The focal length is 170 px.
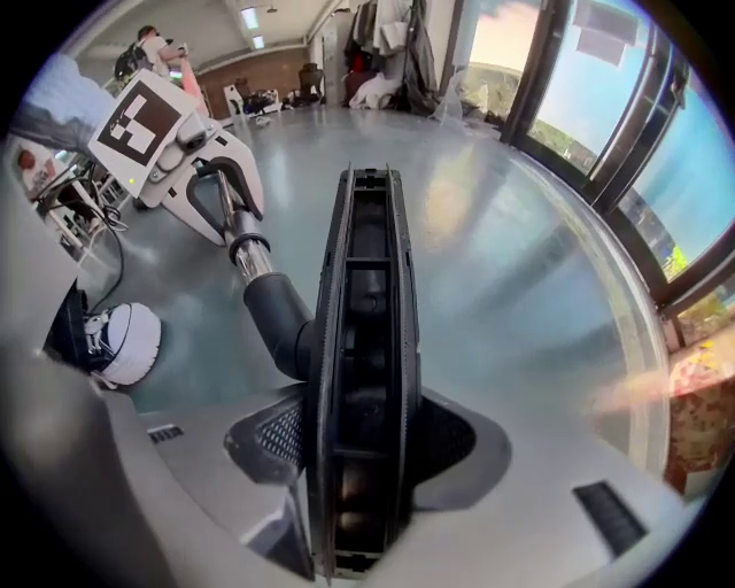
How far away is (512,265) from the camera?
0.692 ft

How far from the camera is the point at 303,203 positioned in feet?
0.83

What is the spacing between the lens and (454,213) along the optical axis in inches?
10.28

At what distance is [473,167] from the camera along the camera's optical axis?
1.327 ft

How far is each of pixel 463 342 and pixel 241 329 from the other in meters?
0.23

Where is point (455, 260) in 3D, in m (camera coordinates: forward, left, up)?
(0.208, -0.114, 0.047)

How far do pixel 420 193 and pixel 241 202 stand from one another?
28.6 centimetres

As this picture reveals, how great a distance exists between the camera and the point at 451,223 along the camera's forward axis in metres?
0.25

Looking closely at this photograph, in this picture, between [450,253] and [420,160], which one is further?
[420,160]

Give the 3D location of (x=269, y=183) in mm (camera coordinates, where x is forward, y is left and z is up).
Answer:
(292, 202, 233)

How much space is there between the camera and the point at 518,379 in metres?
0.14

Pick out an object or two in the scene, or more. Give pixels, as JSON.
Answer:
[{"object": "black nozzle", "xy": [364, 287]}]

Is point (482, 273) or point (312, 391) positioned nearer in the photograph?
point (312, 391)

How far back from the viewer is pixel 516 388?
0.456ft

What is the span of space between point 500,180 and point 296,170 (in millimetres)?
553

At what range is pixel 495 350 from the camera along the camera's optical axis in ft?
0.51

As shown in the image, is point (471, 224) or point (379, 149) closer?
point (471, 224)

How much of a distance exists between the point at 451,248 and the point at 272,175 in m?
0.39
